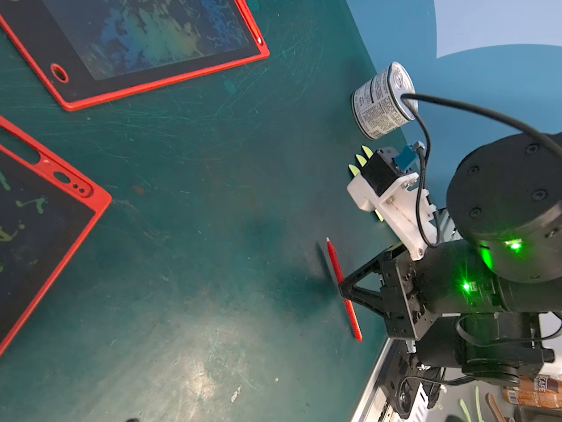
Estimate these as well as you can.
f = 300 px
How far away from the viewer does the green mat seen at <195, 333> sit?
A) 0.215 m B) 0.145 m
A)
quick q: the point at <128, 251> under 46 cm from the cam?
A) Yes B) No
A)
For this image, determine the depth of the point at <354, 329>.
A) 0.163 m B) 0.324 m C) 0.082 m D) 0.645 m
B)
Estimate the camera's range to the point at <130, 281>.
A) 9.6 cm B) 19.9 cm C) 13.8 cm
B)
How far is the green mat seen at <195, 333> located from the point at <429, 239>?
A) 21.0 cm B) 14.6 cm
A)
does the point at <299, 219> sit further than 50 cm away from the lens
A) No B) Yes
A)
